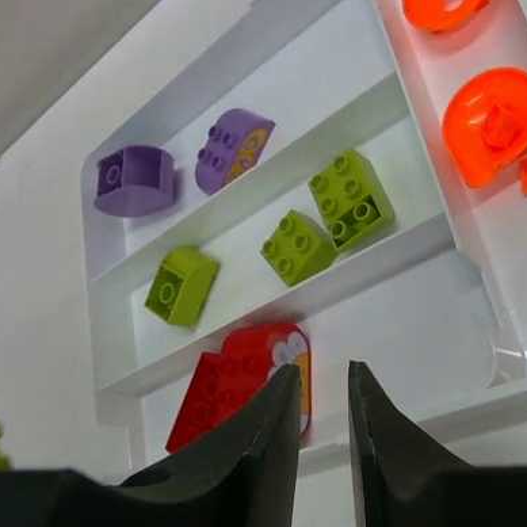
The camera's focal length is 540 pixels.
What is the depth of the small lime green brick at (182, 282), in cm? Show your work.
Actual span ≈ 4.9 cm
Edge pixels: (167, 321), (196, 249)
Span in pixels = √((196 - 167)² + (321 - 249)²) = 78 px
Depth = focal length × actual span / span in pixels = 540 × 4.9 / 78 = 33.9 cm
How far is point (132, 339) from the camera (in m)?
0.386
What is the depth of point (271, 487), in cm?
8.8
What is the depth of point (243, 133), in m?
0.331
